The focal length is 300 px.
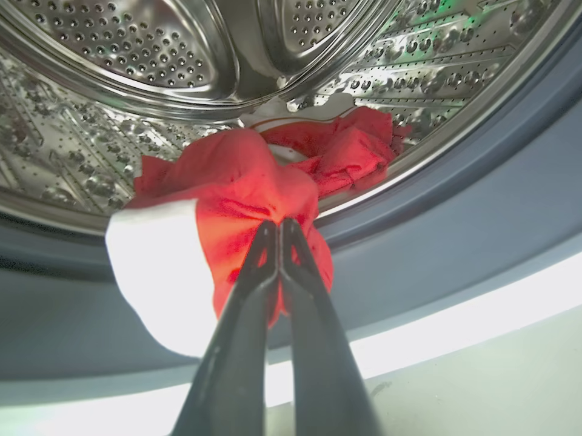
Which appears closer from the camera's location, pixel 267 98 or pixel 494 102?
pixel 494 102

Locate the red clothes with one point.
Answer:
(230, 182)

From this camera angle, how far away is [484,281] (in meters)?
0.155

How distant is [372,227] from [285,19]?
1.125ft

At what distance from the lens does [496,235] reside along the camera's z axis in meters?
0.156

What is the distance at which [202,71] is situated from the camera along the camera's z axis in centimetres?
42.4

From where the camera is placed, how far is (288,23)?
404 millimetres

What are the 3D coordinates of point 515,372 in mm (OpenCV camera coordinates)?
(353, 243, 472)

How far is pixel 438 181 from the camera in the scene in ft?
0.620

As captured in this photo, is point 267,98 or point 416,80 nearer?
point 416,80

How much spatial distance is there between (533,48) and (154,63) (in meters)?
0.415

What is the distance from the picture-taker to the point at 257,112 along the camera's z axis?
43.5 cm

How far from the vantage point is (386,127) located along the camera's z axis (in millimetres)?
296

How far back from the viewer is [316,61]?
0.453 meters

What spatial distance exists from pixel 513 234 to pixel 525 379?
1.554 ft

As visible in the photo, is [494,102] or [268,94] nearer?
[494,102]

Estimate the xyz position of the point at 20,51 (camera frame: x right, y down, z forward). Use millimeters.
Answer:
(-302, -187, 313)

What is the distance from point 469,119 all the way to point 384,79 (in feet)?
0.797
